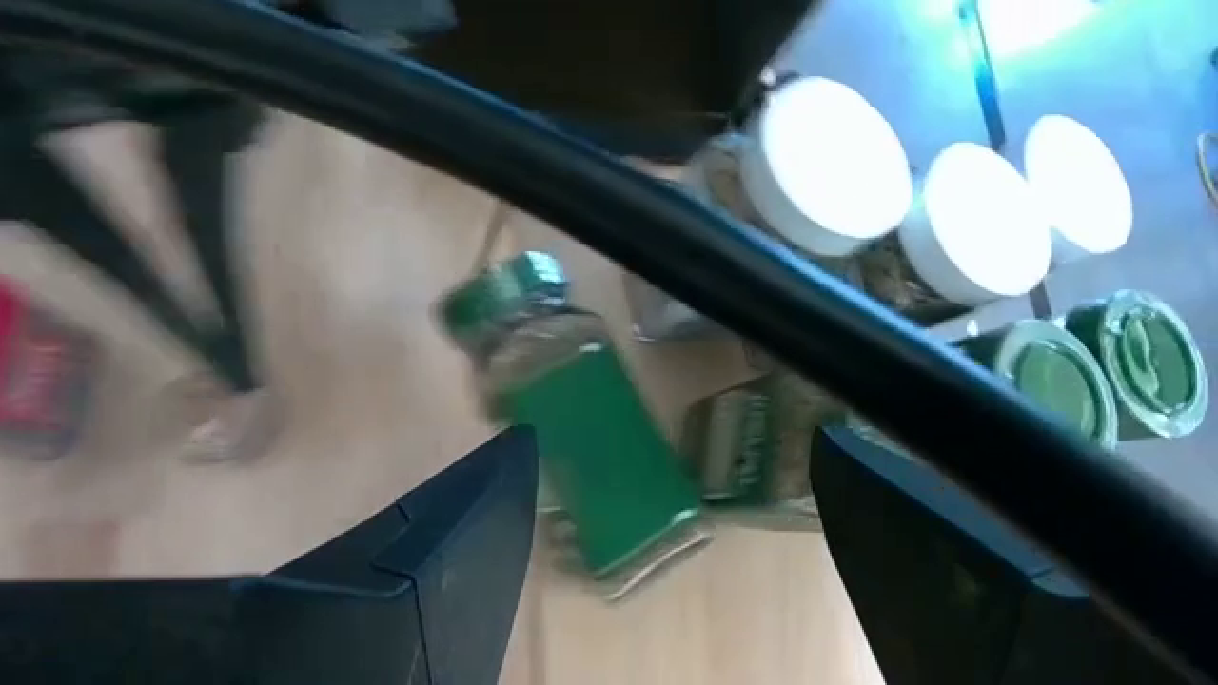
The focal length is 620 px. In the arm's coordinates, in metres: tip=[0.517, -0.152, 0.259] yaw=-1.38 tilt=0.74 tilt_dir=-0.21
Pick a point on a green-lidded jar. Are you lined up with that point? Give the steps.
Green-lidded jar: at (573, 429)
Going straight down, the gripper lands at: (565, 484)
Error right in the picture ≈ 0.002 m
Error up in the picture ≈ 0.015 m
Picture right, in the arm's axes = (cos(yaw), sin(yaw)) = (cos(-1.38), sin(-1.38)) = (0.190, -0.982)
Picture up, in the arm's axes = (-sin(yaw), cos(yaw)) = (0.982, 0.190)
Move = error right × picture right + error up × picture up = 0.002 × (0.190, -0.982) + 0.015 × (0.982, 0.190) = (0.015, 0.001) m
New position = tip + move = (0.517, -0.152) + (0.015, 0.001) = (0.532, -0.151) m
Distance to move = √(0.015² + 0.001²) = 0.015 m
Lined up (within 0.02 m)? 0.015 < 0.02, so yes
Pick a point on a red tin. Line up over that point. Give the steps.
Red tin: at (35, 383)
Going straight down, the gripper lands at: (565, 484)
Error right in the picture ≈ -0.192 m
Error up in the picture ≈ 0.043 m
Picture right, in the arm's axes = (cos(yaw), sin(yaw)) = (cos(-1.38), sin(-1.38)) = (0.190, -0.982)
Picture up, in the arm's axes = (-sin(yaw), cos(yaw)) = (0.982, 0.190)
Move = error right × picture right + error up × picture up = -0.192 × (0.190, -0.982) + 0.043 × (0.982, 0.190) = (0.006, 0.197) m
New position = tip + move = (0.517, -0.152) + (0.006, 0.197) = (0.523, 0.045) m
Distance to move = √(0.006² + 0.197²) = 0.197 m
Lined up to begin with (within 0.02 m)? 0.197 ≥ 0.02, so no
